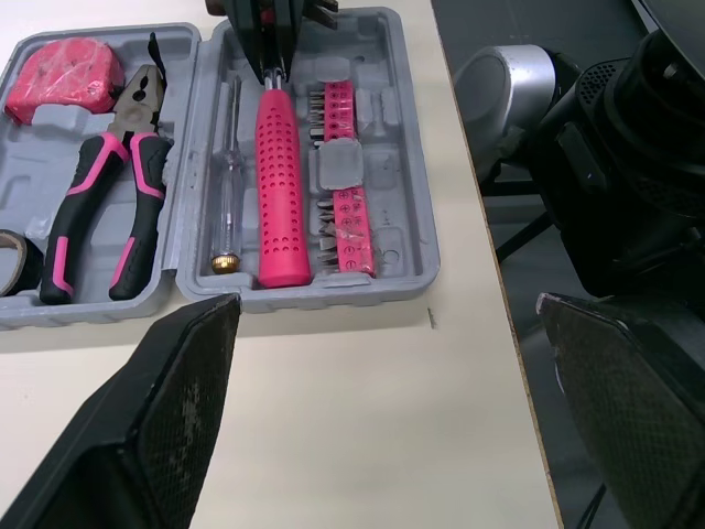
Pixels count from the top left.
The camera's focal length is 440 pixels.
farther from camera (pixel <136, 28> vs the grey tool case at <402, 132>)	pixel <136, 28>
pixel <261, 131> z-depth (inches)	8.8
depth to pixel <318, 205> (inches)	8.4
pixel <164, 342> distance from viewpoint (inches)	2.8
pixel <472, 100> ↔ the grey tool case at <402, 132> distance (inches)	6.6
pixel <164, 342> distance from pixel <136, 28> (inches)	11.1
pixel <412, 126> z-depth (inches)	8.9
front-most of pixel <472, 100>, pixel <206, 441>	pixel <206, 441>
